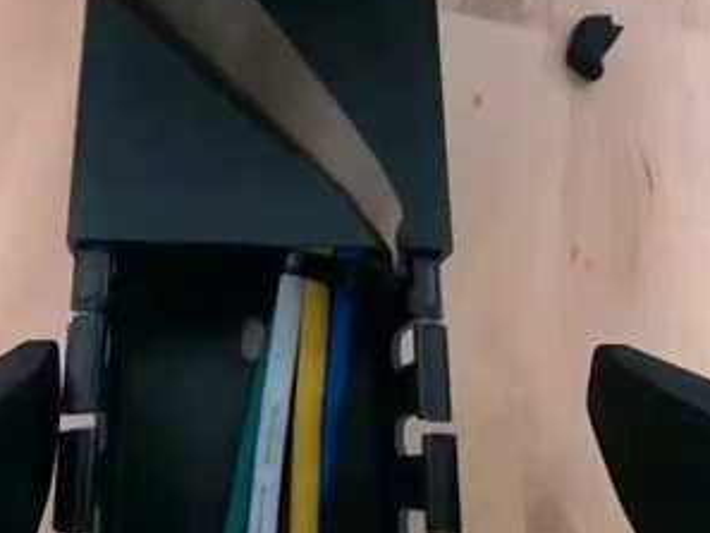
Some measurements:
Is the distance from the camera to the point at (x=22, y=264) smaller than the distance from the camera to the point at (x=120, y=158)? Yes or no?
no
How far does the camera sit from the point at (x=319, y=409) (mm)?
about 121 millimetres
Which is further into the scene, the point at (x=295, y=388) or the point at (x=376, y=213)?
the point at (x=295, y=388)
